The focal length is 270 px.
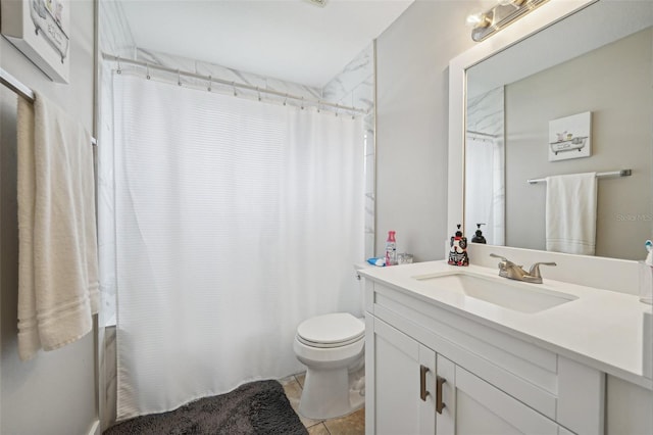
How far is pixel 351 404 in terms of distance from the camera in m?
1.60

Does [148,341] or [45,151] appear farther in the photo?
[148,341]

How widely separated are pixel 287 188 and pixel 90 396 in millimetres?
1453

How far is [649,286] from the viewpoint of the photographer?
27.4 inches

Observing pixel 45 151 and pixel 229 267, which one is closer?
pixel 45 151

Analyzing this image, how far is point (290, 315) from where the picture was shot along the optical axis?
1867 mm

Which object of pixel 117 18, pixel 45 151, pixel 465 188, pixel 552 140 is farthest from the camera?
pixel 117 18

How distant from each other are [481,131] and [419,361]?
101cm

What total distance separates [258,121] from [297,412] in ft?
5.77

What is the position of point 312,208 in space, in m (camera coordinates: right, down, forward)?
(-0.10, -0.06, 1.91)

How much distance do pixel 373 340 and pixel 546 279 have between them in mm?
666

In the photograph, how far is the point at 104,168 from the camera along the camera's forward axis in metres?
1.47

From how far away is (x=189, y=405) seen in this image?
5.16 ft

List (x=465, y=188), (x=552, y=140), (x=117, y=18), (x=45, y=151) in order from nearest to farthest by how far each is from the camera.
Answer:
(x=45, y=151) → (x=552, y=140) → (x=465, y=188) → (x=117, y=18)

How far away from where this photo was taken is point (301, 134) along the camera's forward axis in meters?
1.88

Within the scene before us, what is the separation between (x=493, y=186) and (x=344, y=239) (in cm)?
106

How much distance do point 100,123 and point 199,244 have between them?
2.61ft

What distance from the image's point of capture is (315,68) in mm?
2297

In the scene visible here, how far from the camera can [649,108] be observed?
30.1 inches

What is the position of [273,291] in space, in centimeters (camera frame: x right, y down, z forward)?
(-35, 49, 182)

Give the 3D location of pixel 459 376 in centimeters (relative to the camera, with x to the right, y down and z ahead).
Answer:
(36, 43, 74)

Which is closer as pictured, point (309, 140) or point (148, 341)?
point (148, 341)

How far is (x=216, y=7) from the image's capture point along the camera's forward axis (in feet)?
5.27
